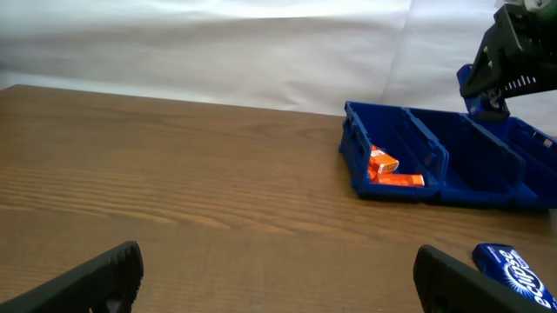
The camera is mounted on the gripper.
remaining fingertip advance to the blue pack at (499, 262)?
Roughly 14.7 centimeters.
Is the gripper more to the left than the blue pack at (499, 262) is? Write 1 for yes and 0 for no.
1
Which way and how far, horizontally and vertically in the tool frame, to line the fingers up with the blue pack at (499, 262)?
Right by 21.8 centimeters / down by 14.4 centimeters.
